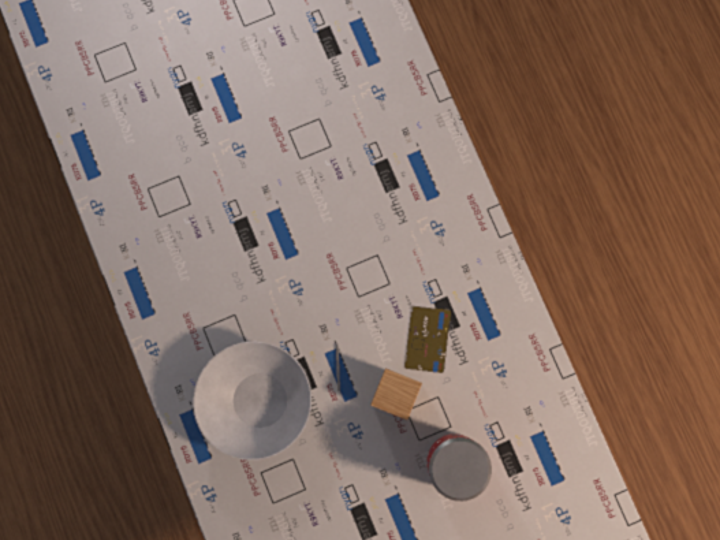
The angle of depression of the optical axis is 78 deg.
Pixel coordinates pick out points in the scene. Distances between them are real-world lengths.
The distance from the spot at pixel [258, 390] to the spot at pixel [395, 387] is 7.5 in.
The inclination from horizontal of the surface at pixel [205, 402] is 53 deg.
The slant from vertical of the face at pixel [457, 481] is 90 deg.
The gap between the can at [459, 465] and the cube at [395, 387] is 1.8 in.
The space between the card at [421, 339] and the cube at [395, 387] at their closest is 0.4 in.
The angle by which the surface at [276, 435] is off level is 46 deg.
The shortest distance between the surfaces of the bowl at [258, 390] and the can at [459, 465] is 6.3 in.
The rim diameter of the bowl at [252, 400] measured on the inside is 5.8 in.
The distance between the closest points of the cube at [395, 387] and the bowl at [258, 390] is 2.9 in.
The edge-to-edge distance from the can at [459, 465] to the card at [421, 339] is 3.2 in.
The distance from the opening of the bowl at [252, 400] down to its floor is 1.8 in.
